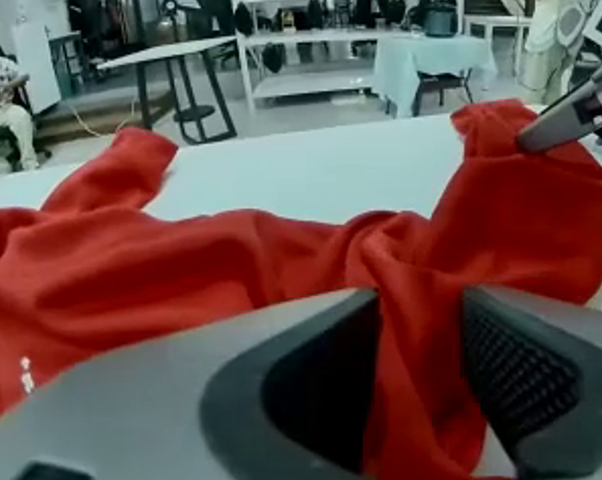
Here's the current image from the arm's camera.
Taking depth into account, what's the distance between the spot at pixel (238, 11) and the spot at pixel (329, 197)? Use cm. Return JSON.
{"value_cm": 270.1}

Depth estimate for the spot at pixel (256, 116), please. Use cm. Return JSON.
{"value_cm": 272.1}

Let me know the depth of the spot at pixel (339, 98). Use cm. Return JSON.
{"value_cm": 281.0}

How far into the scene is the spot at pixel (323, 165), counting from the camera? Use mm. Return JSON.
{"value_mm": 285}

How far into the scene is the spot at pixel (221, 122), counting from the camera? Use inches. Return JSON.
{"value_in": 106.9}

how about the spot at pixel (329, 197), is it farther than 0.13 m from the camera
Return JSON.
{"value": true}

